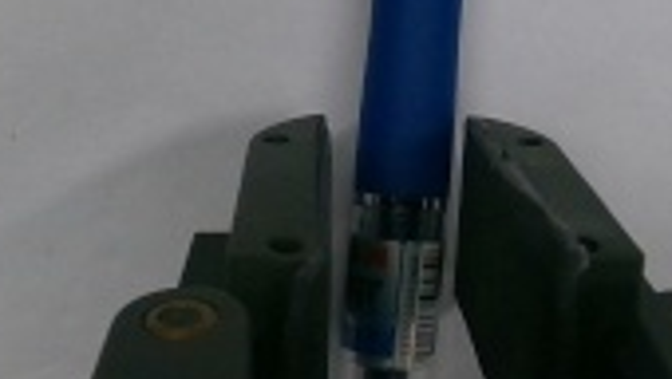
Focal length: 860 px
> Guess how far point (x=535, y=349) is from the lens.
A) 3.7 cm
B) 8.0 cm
B)
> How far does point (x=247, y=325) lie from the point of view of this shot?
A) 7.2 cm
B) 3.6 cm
A)
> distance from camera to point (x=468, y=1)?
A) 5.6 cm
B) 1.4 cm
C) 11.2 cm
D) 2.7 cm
C)
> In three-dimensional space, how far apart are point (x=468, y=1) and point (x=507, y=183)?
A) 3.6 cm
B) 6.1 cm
A)
